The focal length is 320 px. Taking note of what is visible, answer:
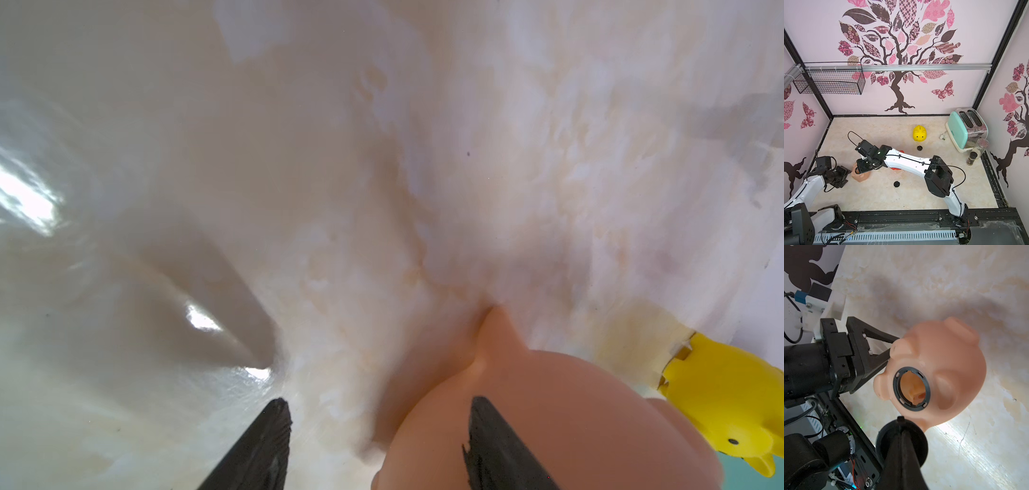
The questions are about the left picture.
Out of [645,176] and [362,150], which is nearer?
[362,150]

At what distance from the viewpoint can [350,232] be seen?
9.5 centimetres

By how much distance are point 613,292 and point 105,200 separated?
26.7cm

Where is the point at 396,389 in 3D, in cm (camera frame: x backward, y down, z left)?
(-14.0, 5.8, -0.2)

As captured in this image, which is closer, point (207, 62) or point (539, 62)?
point (207, 62)

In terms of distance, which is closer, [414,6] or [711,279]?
[414,6]

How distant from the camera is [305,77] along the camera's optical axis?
0.235 ft

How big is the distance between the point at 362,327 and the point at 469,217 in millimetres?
54

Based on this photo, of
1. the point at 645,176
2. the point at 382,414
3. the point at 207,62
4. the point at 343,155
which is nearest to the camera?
the point at 207,62

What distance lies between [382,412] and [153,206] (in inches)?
4.58

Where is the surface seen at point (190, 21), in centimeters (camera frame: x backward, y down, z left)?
(-5.7, -3.9, 3.8)

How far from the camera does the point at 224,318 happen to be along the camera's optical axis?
0.278ft

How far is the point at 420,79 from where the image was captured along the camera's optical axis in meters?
0.09

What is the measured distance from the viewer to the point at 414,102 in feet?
0.29

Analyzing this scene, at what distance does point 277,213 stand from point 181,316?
34 millimetres

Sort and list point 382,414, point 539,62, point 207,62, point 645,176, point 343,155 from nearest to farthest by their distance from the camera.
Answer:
point 207,62 < point 343,155 < point 539,62 < point 382,414 < point 645,176

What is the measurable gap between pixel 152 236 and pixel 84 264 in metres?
0.01

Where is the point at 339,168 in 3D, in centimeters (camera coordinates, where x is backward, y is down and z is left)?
(-8.5, -1.9, 1.4)

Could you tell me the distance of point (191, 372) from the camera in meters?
0.09

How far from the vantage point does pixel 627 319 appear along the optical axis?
26.6 cm

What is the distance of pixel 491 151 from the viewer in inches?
4.42

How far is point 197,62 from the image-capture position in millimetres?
60

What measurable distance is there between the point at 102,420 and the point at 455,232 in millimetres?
115
